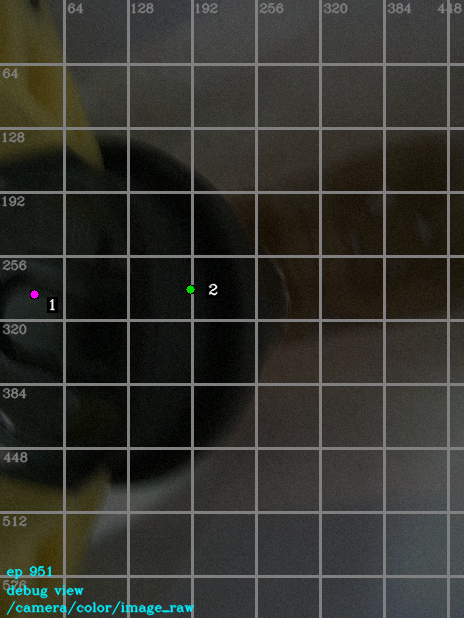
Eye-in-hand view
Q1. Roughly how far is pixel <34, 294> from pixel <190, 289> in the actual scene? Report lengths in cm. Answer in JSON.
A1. {"value_cm": 4}

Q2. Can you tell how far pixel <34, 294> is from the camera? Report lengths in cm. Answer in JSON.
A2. {"value_cm": 8}

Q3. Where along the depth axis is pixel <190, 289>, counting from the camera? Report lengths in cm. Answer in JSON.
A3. {"value_cm": 8}

